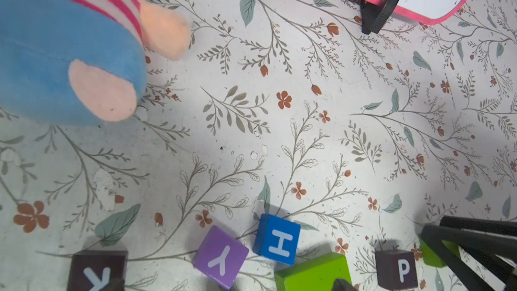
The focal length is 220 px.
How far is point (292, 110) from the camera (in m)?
0.20
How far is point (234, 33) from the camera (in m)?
0.20
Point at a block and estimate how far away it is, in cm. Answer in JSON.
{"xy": [219, 259], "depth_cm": 15.0}
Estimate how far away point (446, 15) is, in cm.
24.5
